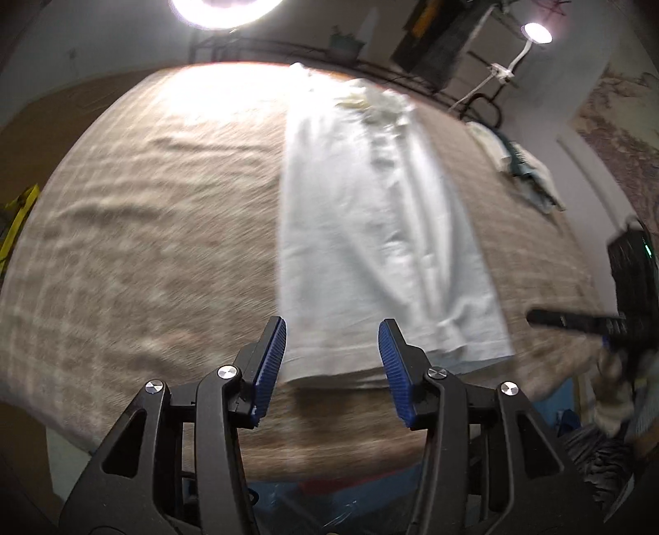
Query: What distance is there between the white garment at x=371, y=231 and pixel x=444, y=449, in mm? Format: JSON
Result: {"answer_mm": 192}
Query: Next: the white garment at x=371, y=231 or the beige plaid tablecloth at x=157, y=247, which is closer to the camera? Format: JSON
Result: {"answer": "beige plaid tablecloth"}
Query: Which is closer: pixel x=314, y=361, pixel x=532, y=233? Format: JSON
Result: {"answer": "pixel x=314, y=361"}
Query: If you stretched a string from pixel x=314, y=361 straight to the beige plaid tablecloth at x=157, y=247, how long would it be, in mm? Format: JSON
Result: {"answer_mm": 146}
